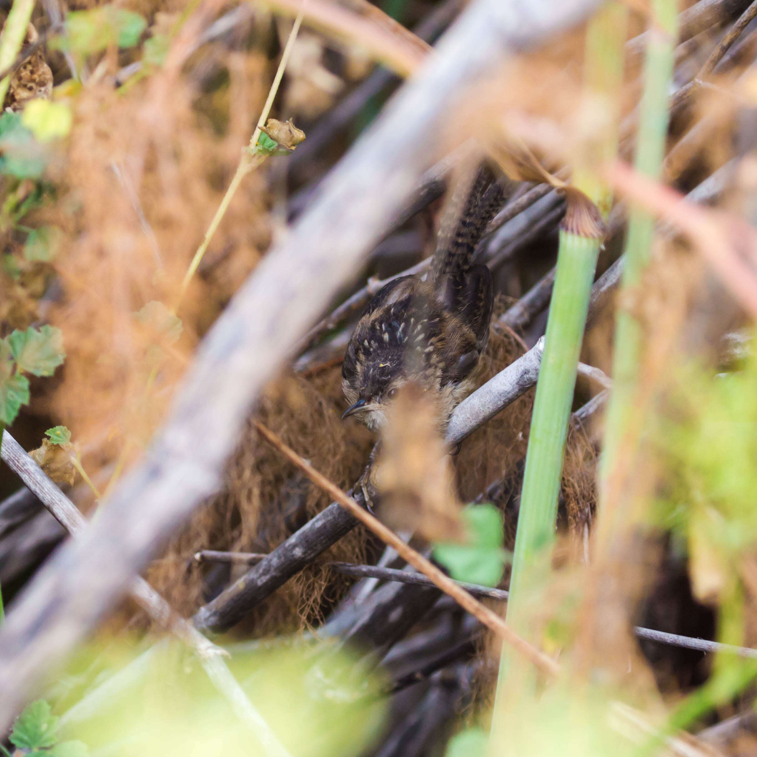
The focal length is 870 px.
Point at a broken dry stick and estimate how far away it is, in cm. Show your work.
Position in the image: (414, 557)
Edges: (255, 426), (555, 673)
Apparent size = sqrt((555 - 255)**2 + (673 - 426)**2) = 389 px
Real size ~ 12.4 cm
Depth = focal length * real size / apparent size = 870 * 12.4 / 389 = 27.7 cm
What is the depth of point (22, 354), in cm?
36.3
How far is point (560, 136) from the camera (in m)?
0.232
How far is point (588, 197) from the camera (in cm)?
24.3
